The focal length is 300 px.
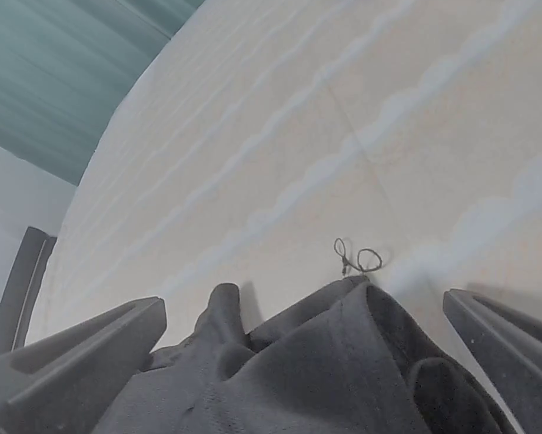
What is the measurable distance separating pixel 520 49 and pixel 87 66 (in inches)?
78.57

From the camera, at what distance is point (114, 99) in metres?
1.72

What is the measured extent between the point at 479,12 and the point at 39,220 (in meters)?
2.70

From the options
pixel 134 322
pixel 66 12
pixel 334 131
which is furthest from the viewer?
pixel 66 12

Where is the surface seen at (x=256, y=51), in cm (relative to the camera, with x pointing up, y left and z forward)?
(19.1, 2.0, 32.3)

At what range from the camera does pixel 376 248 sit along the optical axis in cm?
13.1

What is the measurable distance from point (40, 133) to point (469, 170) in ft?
8.40

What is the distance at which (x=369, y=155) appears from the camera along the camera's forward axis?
0.495 ft

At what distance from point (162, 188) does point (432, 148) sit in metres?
0.31

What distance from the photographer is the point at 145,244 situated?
1.081ft

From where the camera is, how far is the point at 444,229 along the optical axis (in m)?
0.11

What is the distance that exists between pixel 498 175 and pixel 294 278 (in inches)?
4.19

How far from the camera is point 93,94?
1667mm

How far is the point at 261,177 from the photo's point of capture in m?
0.21

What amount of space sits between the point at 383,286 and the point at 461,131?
0.246 ft

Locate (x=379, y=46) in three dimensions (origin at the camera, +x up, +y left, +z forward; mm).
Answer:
(109, -71, 171)

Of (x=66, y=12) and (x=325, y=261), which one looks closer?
(x=325, y=261)

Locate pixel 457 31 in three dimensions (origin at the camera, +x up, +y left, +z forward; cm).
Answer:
(9.8, -10.3, 12.8)

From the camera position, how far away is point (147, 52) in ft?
4.78

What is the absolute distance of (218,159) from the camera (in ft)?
0.91

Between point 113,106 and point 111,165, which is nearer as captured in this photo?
point 111,165

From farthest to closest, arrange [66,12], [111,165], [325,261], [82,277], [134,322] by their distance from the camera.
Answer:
[66,12] → [111,165] → [82,277] → [325,261] → [134,322]

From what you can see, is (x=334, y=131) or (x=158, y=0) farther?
(x=158, y=0)
